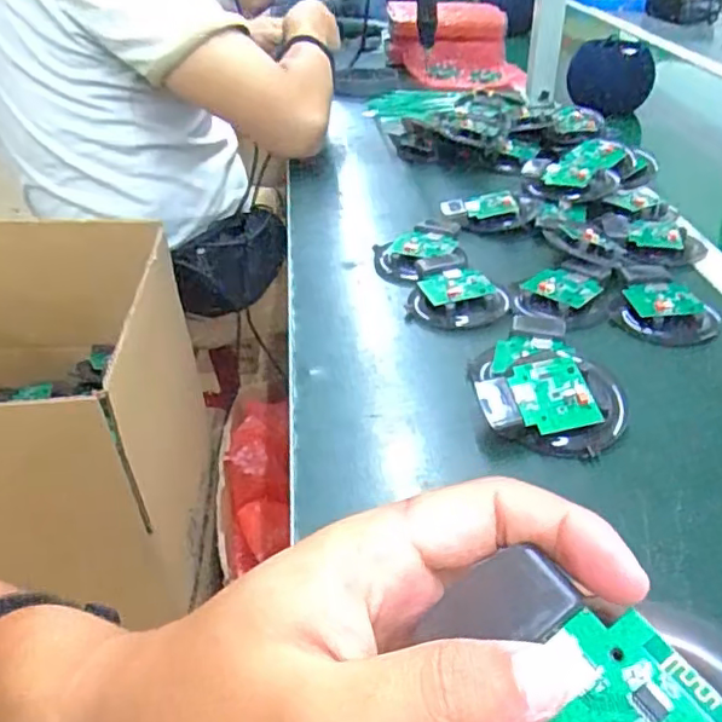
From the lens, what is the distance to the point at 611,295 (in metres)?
0.60

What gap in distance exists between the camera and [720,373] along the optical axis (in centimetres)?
52.0

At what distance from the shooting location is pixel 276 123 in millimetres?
911

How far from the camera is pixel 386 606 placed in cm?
17.8

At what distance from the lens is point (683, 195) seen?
1378 millimetres

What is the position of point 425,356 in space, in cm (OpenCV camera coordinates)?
(5.4, -0.3, 55.4)

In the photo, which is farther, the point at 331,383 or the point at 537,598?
the point at 331,383

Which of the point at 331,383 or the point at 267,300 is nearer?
the point at 331,383

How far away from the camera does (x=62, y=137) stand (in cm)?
90.8

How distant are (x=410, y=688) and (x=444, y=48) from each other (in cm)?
135.2

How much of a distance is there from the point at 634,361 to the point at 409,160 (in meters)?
0.50

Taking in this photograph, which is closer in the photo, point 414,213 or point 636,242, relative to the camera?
point 636,242

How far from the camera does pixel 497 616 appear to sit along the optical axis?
0.17 metres

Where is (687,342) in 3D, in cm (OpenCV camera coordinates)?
(27.4, -1.5, 54.9)

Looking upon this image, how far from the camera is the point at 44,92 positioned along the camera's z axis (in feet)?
2.91

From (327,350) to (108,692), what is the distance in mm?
407

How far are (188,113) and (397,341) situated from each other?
1.878 feet

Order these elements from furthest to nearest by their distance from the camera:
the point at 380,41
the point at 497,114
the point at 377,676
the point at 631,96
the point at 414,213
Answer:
1. the point at 380,41
2. the point at 631,96
3. the point at 497,114
4. the point at 414,213
5. the point at 377,676

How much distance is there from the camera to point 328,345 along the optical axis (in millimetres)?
580

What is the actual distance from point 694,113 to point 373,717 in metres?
1.39

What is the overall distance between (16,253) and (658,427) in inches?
31.55

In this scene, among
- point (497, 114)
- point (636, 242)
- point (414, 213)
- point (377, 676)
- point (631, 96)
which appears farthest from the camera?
point (631, 96)

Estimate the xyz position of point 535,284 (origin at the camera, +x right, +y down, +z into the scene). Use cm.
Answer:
(15.9, -6.8, 61.3)
